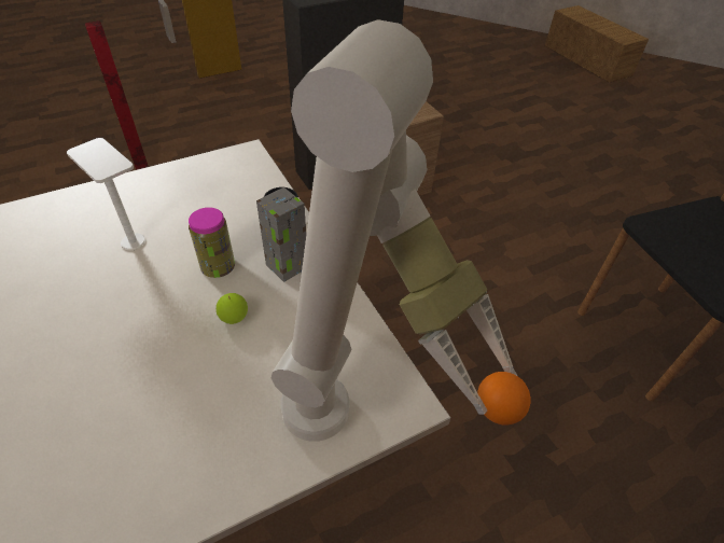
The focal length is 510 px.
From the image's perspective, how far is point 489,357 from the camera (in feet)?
5.998

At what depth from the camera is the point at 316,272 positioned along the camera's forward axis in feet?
2.004

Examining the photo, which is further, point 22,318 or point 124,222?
point 124,222

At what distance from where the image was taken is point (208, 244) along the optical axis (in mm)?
1089

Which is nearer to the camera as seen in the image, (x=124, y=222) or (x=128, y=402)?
(x=128, y=402)

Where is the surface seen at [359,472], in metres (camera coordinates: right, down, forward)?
(-0.009, 0.600, 1.531)

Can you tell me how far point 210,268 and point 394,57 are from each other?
32.38 inches

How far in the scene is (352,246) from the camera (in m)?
0.572

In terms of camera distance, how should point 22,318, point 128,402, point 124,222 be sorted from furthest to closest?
point 124,222
point 22,318
point 128,402

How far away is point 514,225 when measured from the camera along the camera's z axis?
7.592ft

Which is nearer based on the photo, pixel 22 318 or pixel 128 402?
pixel 128 402

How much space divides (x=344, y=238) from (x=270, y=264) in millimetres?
649

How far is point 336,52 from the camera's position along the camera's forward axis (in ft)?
1.408

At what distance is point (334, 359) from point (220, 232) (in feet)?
1.477

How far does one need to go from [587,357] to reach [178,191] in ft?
4.845

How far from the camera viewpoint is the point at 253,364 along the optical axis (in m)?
1.019

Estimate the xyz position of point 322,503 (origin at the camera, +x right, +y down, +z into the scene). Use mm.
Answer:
(-114, 665, 1466)

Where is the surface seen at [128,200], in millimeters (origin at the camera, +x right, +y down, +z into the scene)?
(-622, -188, 1351)

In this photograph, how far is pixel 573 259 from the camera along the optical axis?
218.0cm

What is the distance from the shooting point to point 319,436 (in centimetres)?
90.0

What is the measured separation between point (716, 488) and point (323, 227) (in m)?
1.623

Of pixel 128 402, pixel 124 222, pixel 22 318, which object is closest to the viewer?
pixel 128 402

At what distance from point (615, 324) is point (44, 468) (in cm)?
185.0
